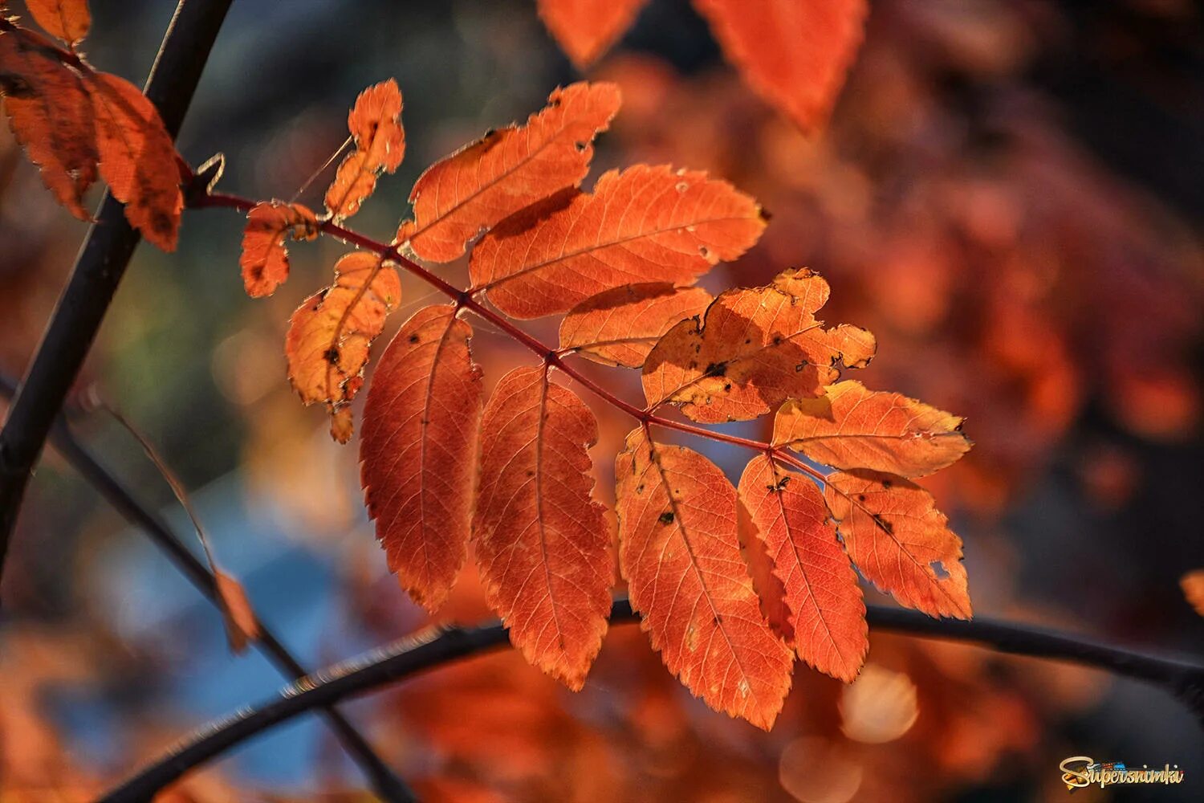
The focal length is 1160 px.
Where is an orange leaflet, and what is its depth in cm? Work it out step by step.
Pixel: (542, 525)
Edges: (525, 368), (568, 686)
Size in pixels = √((568 - 525)² + (686 - 368)²) = 321 px
Real size ≈ 4.8 cm
Distance from the camera = focal length × real size / size in pixels = 1160 × 4.8 / 321 = 17.3 cm
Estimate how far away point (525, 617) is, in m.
0.173
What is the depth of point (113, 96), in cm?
16.0
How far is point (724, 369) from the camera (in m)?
0.173
